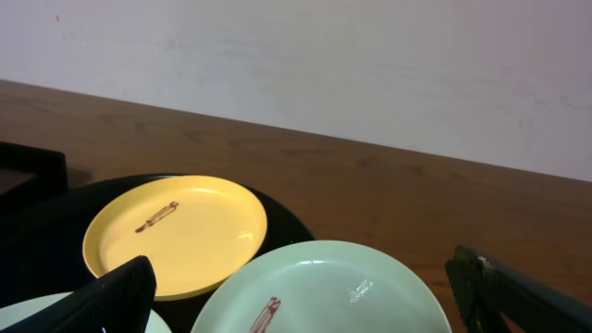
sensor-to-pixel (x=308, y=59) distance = 55 centimetres
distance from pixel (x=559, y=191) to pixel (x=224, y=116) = 64 centimetres
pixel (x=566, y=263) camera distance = 36 centimetres
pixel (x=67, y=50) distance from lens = 65 centimetres
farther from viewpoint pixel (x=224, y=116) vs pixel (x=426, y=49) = pixel (x=224, y=116)
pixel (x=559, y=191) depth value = 51 centimetres
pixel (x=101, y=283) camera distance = 7 centimetres
